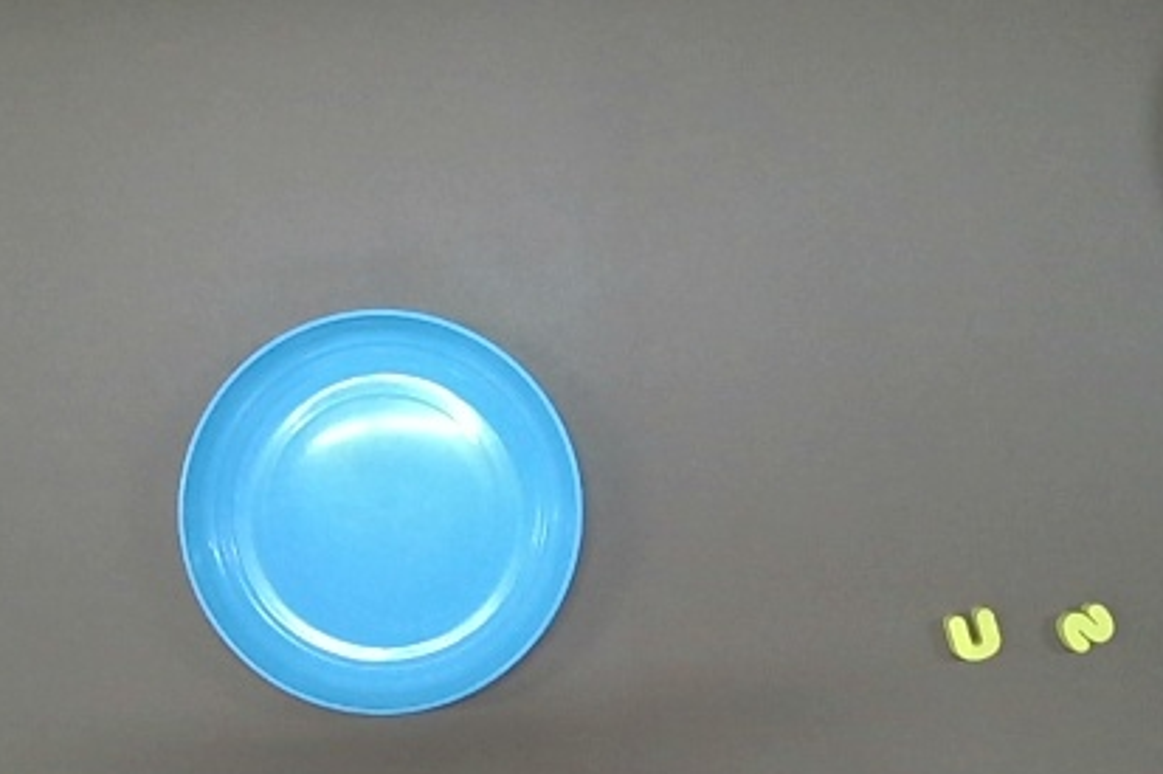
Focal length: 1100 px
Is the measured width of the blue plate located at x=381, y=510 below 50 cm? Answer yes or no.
Yes
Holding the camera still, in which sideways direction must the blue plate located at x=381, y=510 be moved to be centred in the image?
Right
